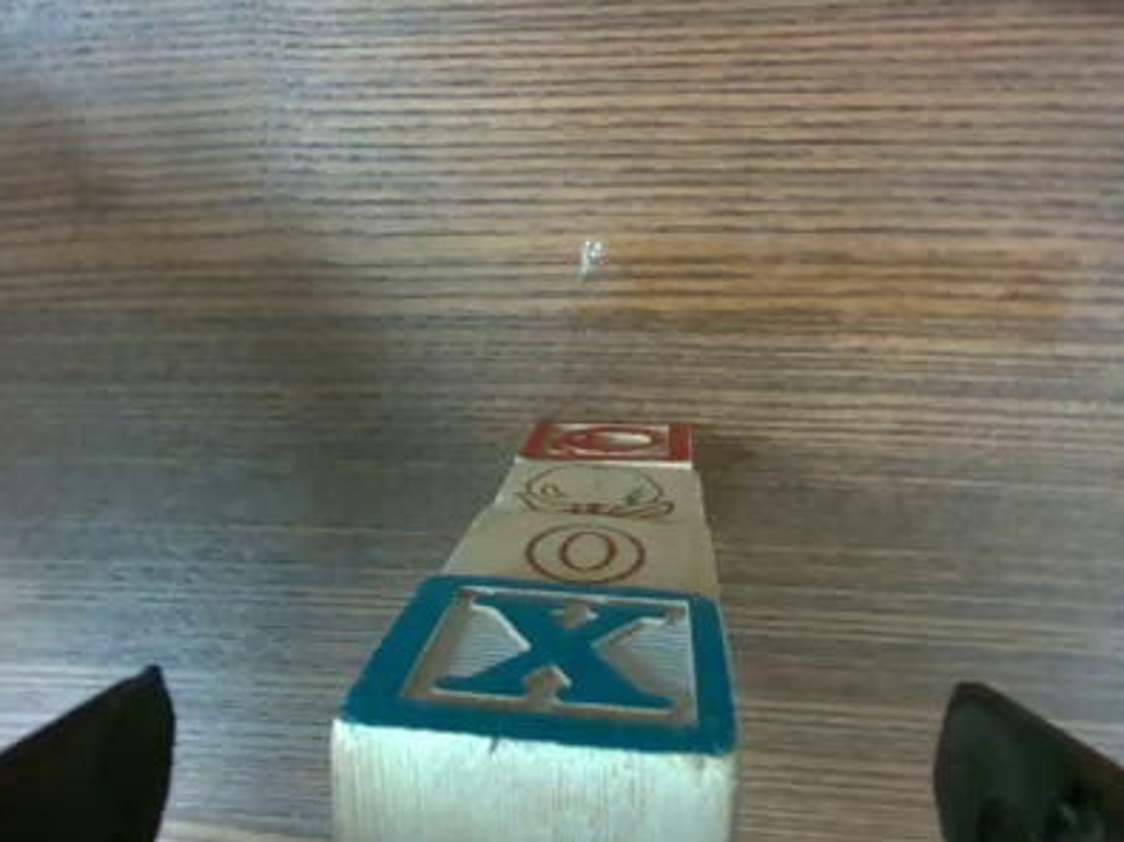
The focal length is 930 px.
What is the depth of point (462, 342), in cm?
18.4
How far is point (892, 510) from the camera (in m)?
0.18
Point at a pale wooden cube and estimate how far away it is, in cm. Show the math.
Location: (536, 746)
Endpoints: (334, 739), (735, 739)
Apparent span = 735 - 334 = 401 px
True span ≈ 2.9 cm
Depth = focal length * true span / apparent span = 930 * 2.9 / 401 = 6.7 cm
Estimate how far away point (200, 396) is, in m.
0.19
